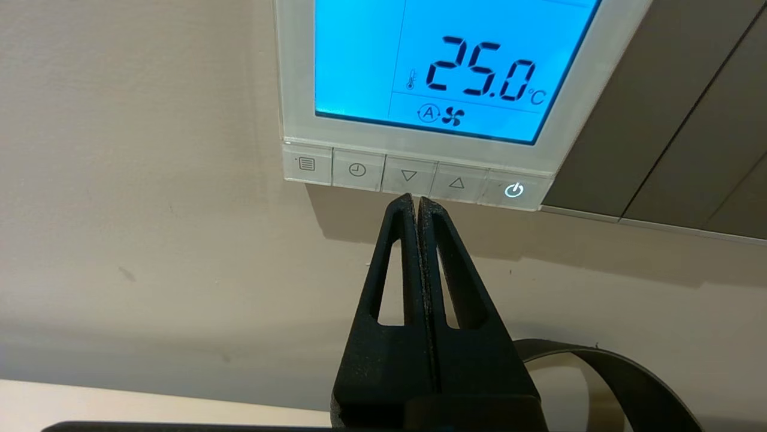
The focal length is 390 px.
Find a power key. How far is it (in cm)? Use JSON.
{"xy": [513, 190], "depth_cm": 12.4}
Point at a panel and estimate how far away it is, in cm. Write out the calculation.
Position in the image: (575, 119)
Edges: (281, 105), (594, 105)
Size in the image = 594 - 281 = 313 px
True size ≈ 8.5 cm
Depth = focal length · true size / size in the image = 390 · 8.5 / 313 = 10.6 cm
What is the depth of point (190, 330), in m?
0.23
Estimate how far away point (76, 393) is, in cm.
23.3
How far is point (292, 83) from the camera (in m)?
0.10
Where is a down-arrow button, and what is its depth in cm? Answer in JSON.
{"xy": [408, 175], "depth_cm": 12.2}
